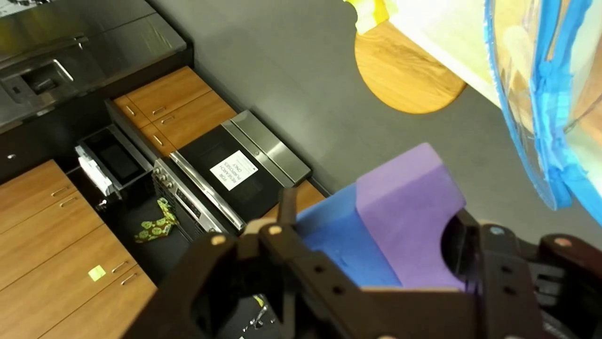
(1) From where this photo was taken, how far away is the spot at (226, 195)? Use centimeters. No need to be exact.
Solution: about 239 centimeters
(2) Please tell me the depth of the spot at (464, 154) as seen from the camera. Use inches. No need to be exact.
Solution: about 63 inches
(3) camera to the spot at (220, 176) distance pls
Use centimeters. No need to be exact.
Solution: about 245 centimeters
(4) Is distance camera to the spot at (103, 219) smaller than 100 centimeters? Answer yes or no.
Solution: no
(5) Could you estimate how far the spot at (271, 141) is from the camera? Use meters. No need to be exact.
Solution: about 2.66 meters
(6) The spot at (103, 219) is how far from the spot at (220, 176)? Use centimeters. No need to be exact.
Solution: about 97 centimeters
